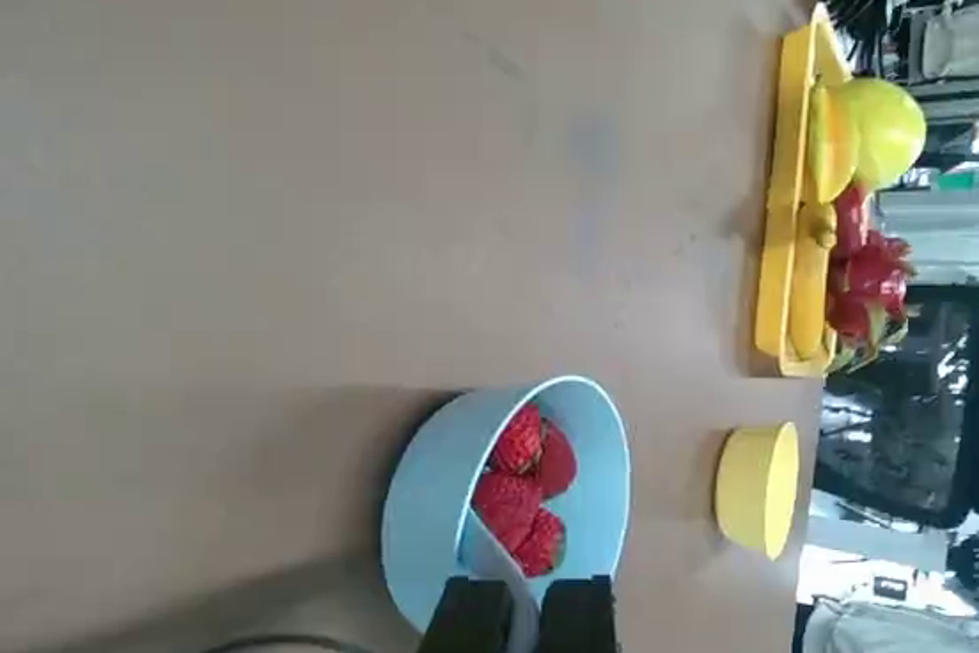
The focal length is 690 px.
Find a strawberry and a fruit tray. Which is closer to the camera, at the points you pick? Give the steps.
Strawberry: at (515, 453), depth ≈ 25.9 cm
Fruit tray: at (793, 270), depth ≈ 65.2 cm
Depths: 25.9 < 65.2
Closer to the camera: strawberry
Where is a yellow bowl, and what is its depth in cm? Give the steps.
Location: (758, 467)
Edge pixels: (748, 548), (763, 428)
Apparent span = √((763 - 748)² + (548 - 428)²) = 121 px
Physical span ≈ 10.0 cm
Depth = focal length × physical span / apparent span = 690 × 10.0 / 121 = 57.0 cm
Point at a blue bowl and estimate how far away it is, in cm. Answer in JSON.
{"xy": [435, 538], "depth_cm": 21.3}
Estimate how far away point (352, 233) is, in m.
0.22
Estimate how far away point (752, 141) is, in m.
0.57
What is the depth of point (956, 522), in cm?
136.9
